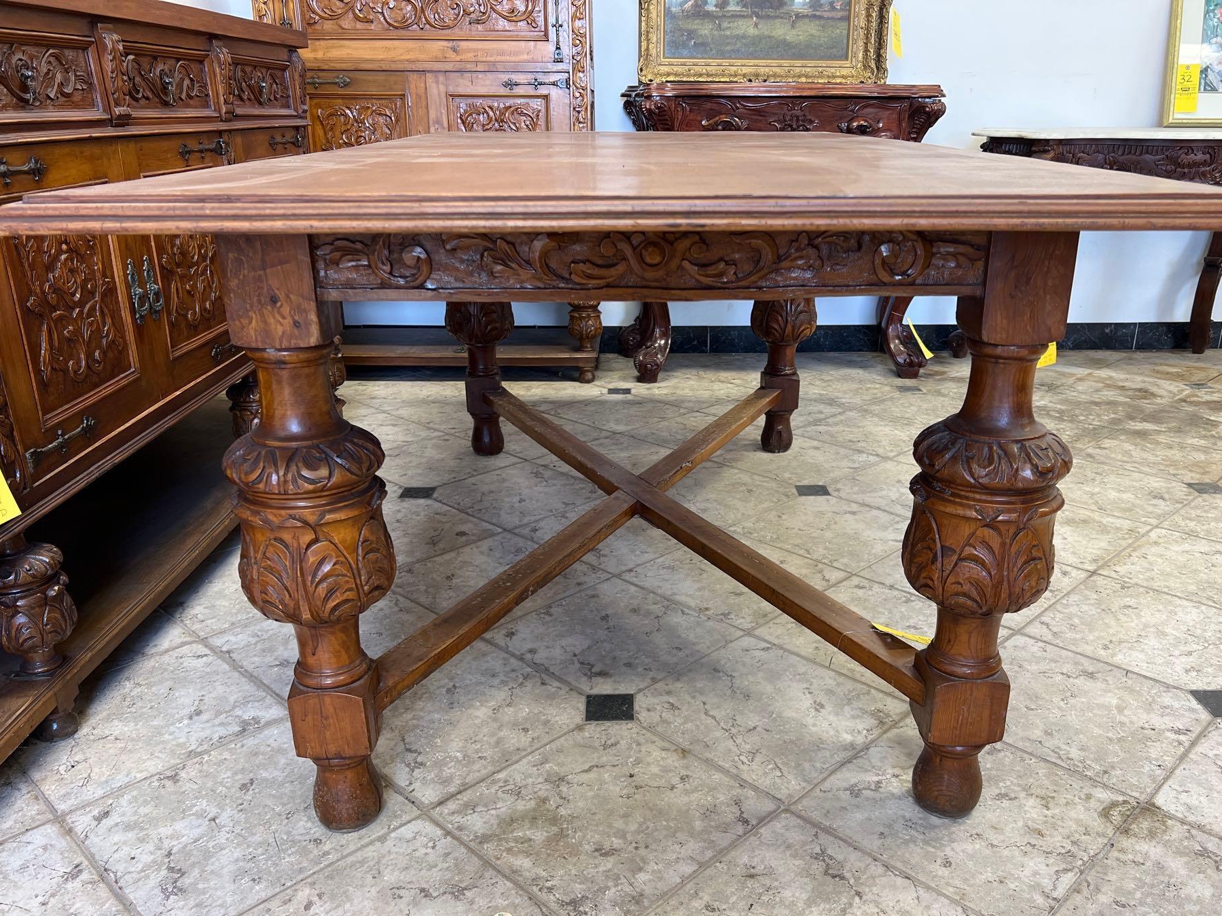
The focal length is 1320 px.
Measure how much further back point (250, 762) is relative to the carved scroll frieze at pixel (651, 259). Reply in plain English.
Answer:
About 0.37 m further away.
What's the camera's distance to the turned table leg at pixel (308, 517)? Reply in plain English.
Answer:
Depth: 1.53 m.
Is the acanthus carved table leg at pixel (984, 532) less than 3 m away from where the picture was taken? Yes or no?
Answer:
yes
